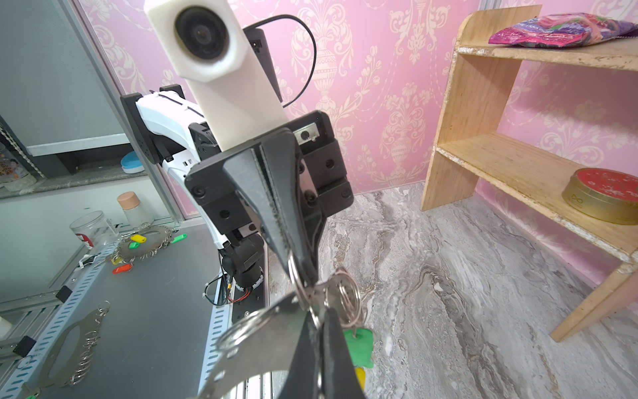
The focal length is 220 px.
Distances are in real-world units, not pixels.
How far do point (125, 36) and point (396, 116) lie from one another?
2.512 ft

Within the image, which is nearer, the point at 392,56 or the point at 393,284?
the point at 393,284

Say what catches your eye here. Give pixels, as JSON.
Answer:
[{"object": "keys", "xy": [346, 297]}, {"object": "yellow tag", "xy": [360, 376]}]

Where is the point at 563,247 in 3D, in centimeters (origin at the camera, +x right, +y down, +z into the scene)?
(61.0, 12.5, 56.3)

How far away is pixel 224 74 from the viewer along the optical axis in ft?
0.357

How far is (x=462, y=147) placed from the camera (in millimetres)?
577

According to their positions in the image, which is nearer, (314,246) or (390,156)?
(314,246)

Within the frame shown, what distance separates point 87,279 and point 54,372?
0.232 m

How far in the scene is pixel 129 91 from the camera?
1.903ft

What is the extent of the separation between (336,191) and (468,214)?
700 millimetres

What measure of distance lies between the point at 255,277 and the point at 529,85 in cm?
82.9

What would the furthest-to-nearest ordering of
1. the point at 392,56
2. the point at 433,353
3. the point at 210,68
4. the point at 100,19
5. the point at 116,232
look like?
1. the point at 116,232
2. the point at 392,56
3. the point at 100,19
4. the point at 433,353
5. the point at 210,68

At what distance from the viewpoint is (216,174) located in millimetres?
136

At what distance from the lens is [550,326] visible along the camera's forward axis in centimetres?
44.0

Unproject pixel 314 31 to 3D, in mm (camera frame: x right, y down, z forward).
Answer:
(-17, -406, 595)

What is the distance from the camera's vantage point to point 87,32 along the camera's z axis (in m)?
0.498

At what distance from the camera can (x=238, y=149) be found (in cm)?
13.9

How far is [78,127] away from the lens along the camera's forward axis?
2.060ft
